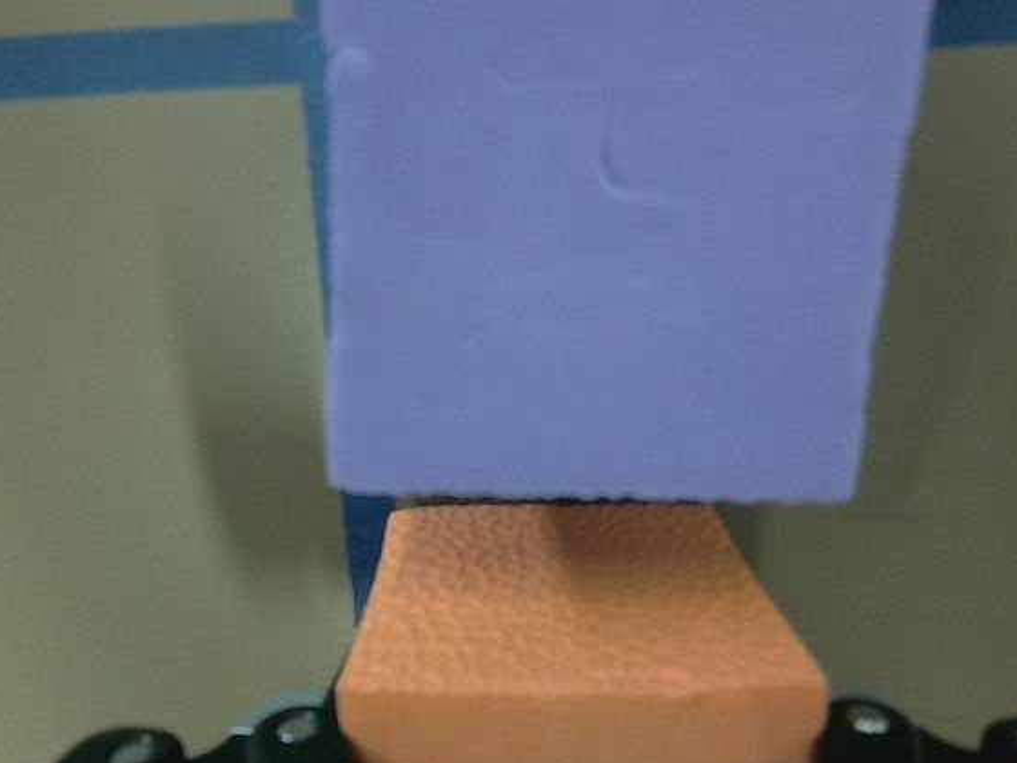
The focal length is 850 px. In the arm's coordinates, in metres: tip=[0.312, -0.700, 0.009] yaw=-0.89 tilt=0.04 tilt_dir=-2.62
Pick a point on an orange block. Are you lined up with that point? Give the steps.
Orange block: pixel (578, 691)
Where the gripper would land: (558, 639)
Gap right in the image ≈ 0.000 m
Gap up in the image ≈ 0.023 m, ignoring height (the point only appears below the landing spot because of the viewpoint)
Image right, in the arm's axes = (cos(yaw), sin(yaw)) = (cos(-0.89), sin(-0.89)) = (0.629, -0.777)
Image up, in the arm's axes = (-sin(yaw), cos(yaw)) = (0.777, 0.629)
Move = gap right × image right + gap up × image up = 0.000 × (0.629, -0.777) + 0.023 × (0.777, 0.629) = (0.018, 0.014) m
New position = tip + move = (0.312, -0.700) + (0.018, 0.014) = (0.330, -0.686) m
Distance to move = √(0.018² + 0.014²) = 0.023 m
Lined up (within 0.02 m)? 0.023 ≥ 0.02, so no
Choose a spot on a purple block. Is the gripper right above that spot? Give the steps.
Purple block: pixel (614, 209)
Where the gripper would land: (558, 639)
Gap right in the image ≈ 0.003 m
Gap up in the image ≈ 0.077 m
Image right, in the arm's axes = (cos(yaw), sin(yaw)) = (cos(-0.89), sin(-0.89)) = (0.629, -0.777)
Image up, in the arm's axes = (-sin(yaw), cos(yaw)) = (0.777, 0.629)
Move = gap right × image right + gap up × image up = 0.003 × (0.629, -0.777) + 0.077 × (0.777, 0.629) = (0.062, 0.046) m
New position = tip + move = (0.312, -0.700) + (0.062, 0.046) = (0.374, -0.654) m
Distance to move = √(0.062² + 0.046²) = 0.077 m
Lined up (within 0.02 m)? 0.077 ≥ 0.02, so no
